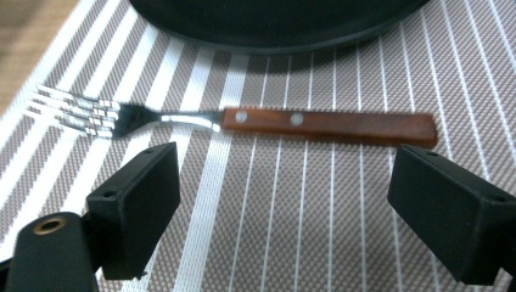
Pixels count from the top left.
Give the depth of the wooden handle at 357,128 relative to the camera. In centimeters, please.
11.8 cm
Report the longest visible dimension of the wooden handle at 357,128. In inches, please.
3.7 in
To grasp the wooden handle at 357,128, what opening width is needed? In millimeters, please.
13 mm
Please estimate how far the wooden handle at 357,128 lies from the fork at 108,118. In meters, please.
0.135 m
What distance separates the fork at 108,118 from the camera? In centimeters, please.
15.2 cm
